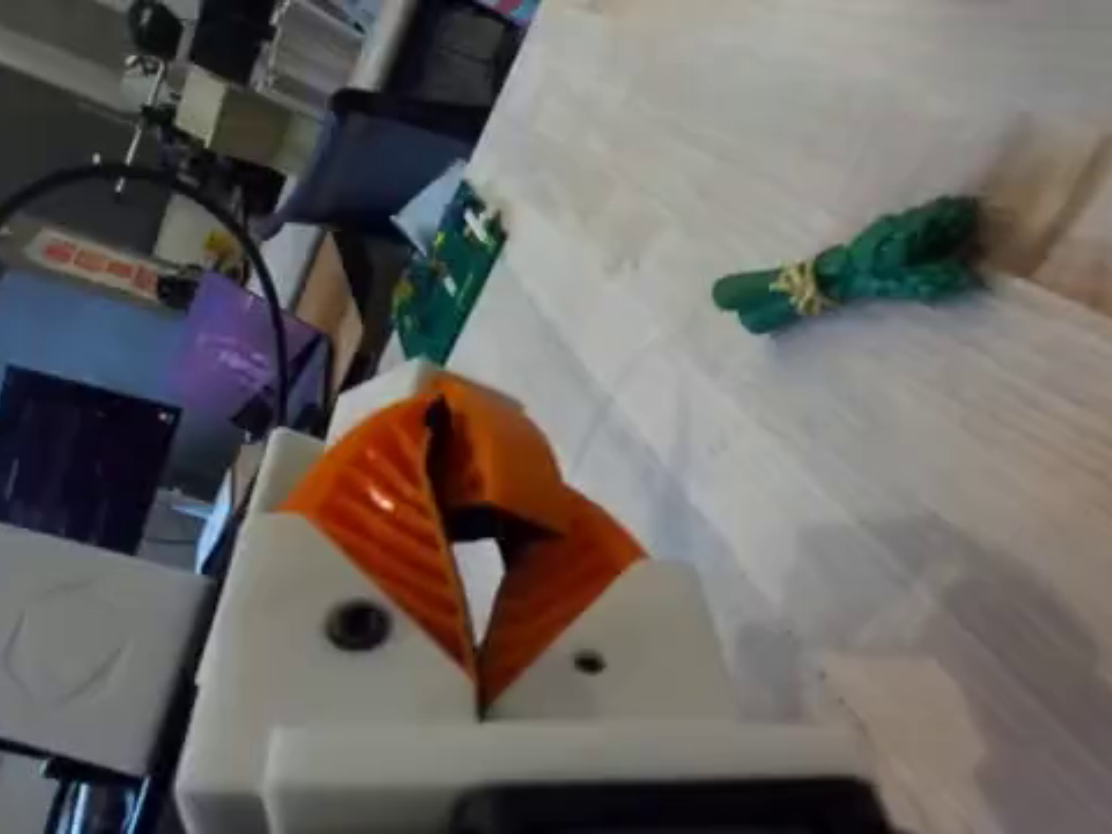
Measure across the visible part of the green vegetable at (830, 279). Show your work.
True span ≈ 9.3 cm
Endpoints: (725, 310), (979, 238)
Span in pixels = √((979 - 725)² + (310 - 238)²) = 264 px
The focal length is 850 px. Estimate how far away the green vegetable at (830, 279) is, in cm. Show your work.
Distance = focal length × true span / span in pixels = 850 × 9.3 / 264 = 29.9 cm
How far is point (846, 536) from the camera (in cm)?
28.9
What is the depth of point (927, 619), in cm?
25.4
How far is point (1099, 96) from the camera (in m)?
0.253
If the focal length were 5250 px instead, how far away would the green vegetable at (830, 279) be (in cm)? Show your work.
Distance = focal length × true span / span in pixels = 5250 × 9.3 / 264 = 184.9 cm
